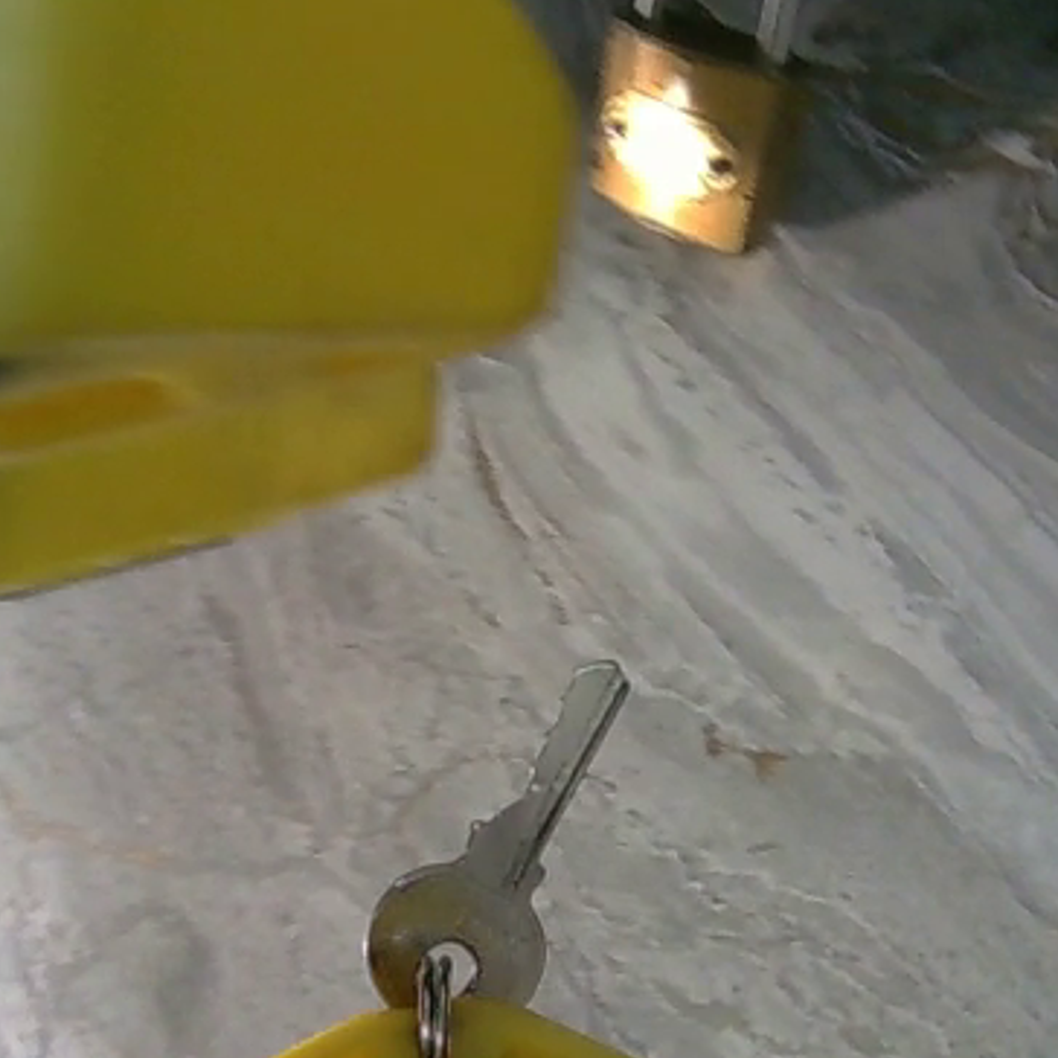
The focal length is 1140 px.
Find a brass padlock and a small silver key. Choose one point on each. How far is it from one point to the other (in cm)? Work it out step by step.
Brass padlock: pixel (699, 120), depth: about 15.5 cm
Small silver key: pixel (472, 905), depth: about 9.9 cm
Offset across the image: about 10.0 cm
Depth offset = 15.5 - 9.9 = 5.6 cm
Straight-line distance = sqrt(offset across the image^2 + depth offset^2) = sqrt(10.0^2 + 5.6^2) = 11.5 cm
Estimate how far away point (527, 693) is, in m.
0.17
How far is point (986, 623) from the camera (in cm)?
14.6
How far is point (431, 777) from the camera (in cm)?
18.1
